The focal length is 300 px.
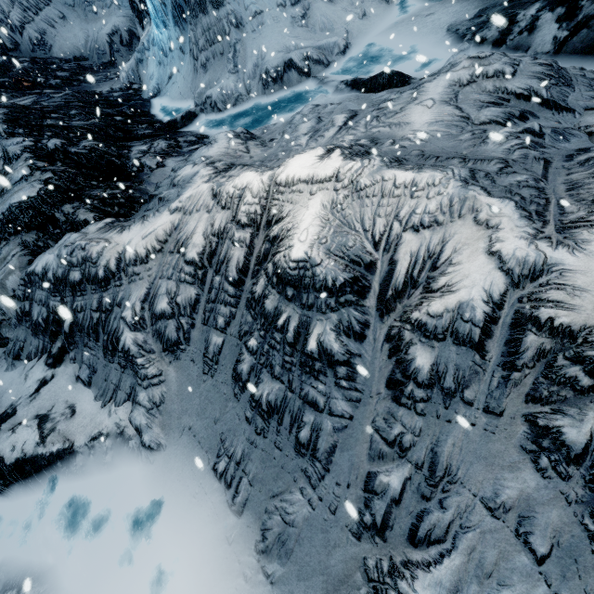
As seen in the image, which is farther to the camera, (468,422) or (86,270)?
(86,270)

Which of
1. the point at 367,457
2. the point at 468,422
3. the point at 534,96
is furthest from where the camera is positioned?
the point at 534,96

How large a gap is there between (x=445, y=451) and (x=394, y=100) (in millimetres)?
5685

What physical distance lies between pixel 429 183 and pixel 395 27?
27.5 feet

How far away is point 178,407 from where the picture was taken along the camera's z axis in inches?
163

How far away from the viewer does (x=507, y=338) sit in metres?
2.33

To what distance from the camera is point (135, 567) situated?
12.0 ft

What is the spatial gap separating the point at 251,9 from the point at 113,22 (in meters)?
12.1

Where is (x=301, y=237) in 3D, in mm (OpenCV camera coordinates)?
(45, -642, 3186)

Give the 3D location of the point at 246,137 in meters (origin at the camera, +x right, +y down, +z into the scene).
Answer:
(-1.12, -3.52, 6.57)

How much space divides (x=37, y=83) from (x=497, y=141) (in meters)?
19.4

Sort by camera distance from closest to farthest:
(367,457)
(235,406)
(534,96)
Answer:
(367,457)
(235,406)
(534,96)

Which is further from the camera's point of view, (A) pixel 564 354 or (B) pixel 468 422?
(B) pixel 468 422

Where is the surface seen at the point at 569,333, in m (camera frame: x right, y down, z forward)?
(1.87, 0.25, 2.04)

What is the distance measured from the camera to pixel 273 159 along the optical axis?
5.54 m

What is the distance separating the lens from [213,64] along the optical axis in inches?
376

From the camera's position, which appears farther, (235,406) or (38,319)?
(38,319)

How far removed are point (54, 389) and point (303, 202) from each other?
5376 mm

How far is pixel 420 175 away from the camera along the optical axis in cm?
305

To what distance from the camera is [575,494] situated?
192 centimetres

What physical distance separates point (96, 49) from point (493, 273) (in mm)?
22174

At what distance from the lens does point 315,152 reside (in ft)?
12.1

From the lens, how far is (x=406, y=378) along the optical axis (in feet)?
8.60
